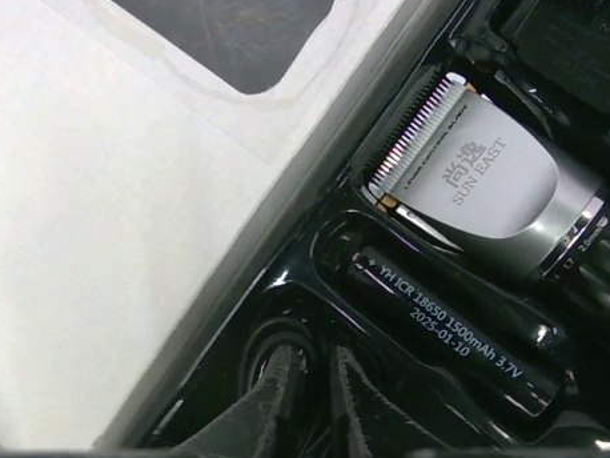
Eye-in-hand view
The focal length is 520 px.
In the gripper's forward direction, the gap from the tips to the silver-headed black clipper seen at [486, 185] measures 1.3 inches.
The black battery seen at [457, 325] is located 1.6 inches from the end effector's fingertips.
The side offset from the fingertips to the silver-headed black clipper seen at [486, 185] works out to 1.9 inches to the right.
